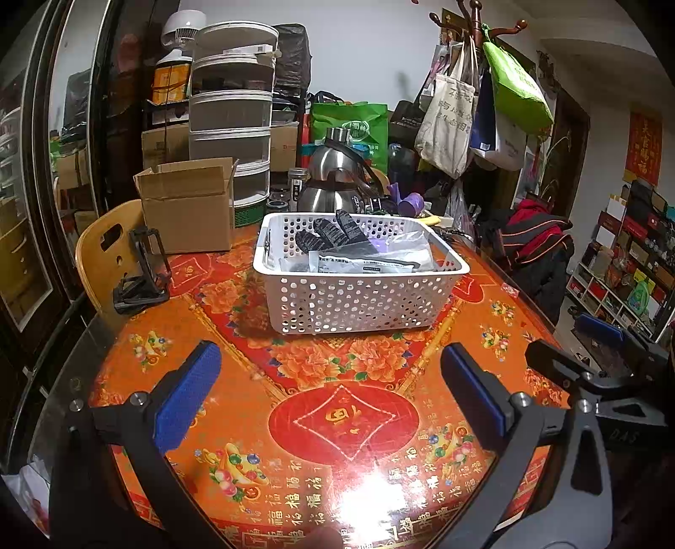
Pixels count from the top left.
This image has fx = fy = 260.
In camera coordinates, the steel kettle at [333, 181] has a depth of 558 millimetres.
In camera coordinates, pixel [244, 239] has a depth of 641 millimetres.
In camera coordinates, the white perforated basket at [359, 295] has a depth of 327 millimetres.
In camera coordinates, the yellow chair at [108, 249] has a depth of 479 millimetres.
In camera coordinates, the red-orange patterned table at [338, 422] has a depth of 265 millimetres.
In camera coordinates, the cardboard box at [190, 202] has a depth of 484 millimetres.
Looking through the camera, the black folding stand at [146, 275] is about 355 millimetres away.
